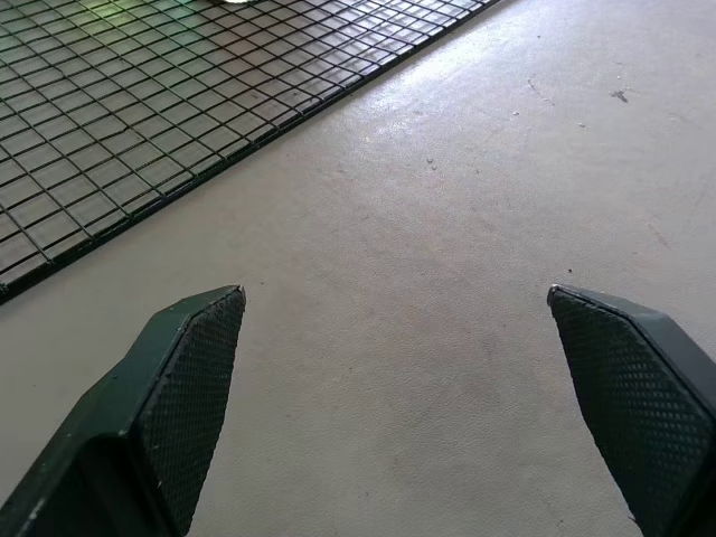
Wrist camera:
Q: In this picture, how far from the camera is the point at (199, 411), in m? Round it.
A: It's about 0.07 m away.
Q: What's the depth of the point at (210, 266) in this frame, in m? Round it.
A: 0.15 m from the camera.
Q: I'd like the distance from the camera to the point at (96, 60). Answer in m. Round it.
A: It's 0.22 m away.
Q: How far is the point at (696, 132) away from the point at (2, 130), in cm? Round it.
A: 31 cm
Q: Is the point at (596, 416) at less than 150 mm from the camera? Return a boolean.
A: True
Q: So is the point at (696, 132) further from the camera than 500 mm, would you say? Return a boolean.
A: False
